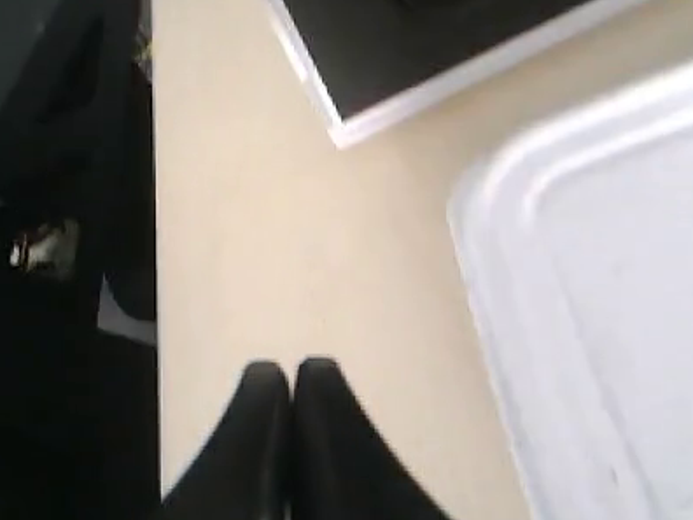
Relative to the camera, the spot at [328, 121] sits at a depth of 26.7 centimetres.
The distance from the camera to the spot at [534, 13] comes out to 25.8 centimetres.
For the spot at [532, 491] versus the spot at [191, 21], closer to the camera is the spot at [532, 491].
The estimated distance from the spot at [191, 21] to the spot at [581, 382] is 20.8 centimetres.
